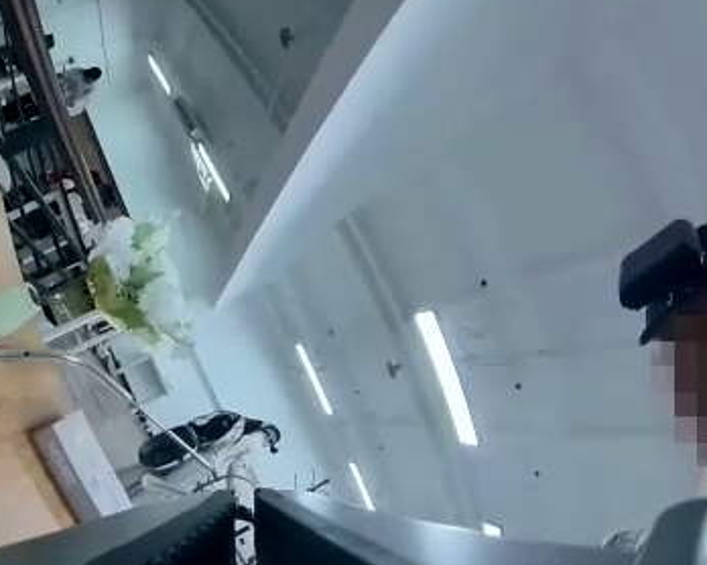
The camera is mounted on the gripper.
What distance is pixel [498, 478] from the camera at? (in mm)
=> 3377 millimeters or so.
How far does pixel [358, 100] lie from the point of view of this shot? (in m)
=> Roughly 1.593 meters.
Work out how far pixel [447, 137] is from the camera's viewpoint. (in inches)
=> It's roughly 104.4 inches from the lens.
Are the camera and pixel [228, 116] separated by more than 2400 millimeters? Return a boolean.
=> True
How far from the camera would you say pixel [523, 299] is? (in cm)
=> About 275.9 centimeters from the camera.
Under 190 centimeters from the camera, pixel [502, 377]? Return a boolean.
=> False
